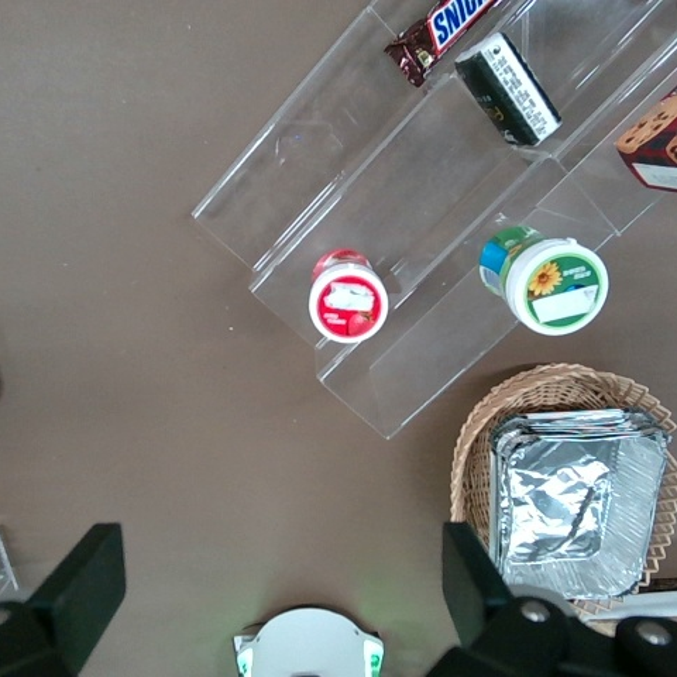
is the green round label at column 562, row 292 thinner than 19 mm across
No.

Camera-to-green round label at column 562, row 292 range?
309 mm.

